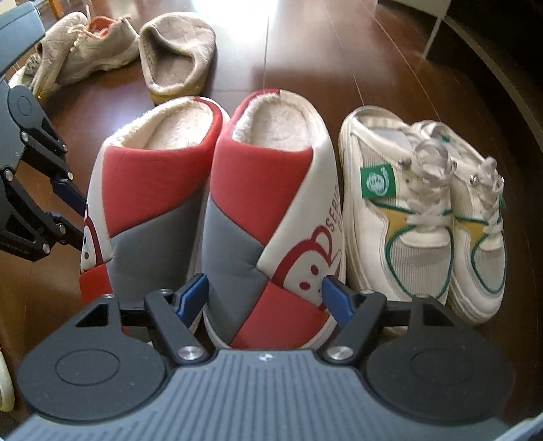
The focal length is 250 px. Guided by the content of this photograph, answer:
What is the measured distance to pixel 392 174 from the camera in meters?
0.194

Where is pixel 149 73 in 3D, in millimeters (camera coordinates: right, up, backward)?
(-174, 213, -288)

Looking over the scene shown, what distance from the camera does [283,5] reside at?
0.465 m

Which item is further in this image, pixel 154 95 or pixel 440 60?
pixel 440 60

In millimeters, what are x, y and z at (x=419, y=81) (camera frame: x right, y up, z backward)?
(286, 265, -371)

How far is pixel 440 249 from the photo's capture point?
179 millimetres

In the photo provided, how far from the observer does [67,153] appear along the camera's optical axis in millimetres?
280

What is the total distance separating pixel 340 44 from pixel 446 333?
1.683 ft

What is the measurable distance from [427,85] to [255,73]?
327 millimetres

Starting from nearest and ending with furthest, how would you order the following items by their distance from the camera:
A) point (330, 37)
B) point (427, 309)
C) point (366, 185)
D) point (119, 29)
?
point (427, 309)
point (366, 185)
point (119, 29)
point (330, 37)

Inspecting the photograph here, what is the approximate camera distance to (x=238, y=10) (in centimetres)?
44.8

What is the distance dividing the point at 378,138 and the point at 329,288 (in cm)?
15.5

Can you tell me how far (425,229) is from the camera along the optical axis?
18.3 cm

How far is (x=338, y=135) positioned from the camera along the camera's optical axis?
11.20 inches

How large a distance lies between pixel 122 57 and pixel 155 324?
49.1 centimetres

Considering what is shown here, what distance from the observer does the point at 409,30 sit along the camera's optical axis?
46.6 cm

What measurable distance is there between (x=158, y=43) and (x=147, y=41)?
1.9 centimetres

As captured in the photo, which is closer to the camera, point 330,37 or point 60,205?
point 60,205

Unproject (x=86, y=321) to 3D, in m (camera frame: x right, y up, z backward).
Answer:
(-0.061, -0.034, -0.063)

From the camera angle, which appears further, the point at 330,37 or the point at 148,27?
the point at 330,37

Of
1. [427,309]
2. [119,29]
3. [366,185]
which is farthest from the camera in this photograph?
[119,29]

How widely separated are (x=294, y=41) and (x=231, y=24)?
0.154 meters

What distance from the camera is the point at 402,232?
0.186 meters
